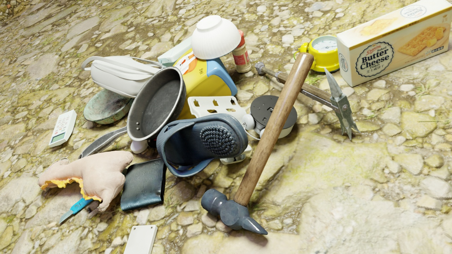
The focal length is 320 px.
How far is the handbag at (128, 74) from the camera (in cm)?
91.1
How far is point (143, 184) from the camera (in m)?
0.660
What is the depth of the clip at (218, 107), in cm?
65.6
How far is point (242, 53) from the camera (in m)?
0.796
